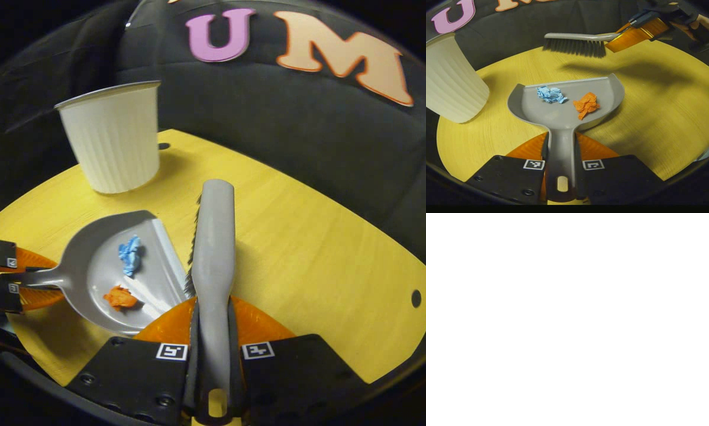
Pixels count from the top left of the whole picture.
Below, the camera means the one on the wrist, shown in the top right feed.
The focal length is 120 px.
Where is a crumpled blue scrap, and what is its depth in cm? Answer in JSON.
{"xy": [550, 94], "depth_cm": 20.5}
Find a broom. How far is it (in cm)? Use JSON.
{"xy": [575, 41], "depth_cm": 20.6}
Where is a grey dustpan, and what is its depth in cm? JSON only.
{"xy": [564, 108], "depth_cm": 19.0}
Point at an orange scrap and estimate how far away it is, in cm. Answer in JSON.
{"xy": [586, 103], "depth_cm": 17.8}
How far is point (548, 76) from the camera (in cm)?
28.2
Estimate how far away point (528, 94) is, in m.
0.228
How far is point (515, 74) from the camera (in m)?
0.321
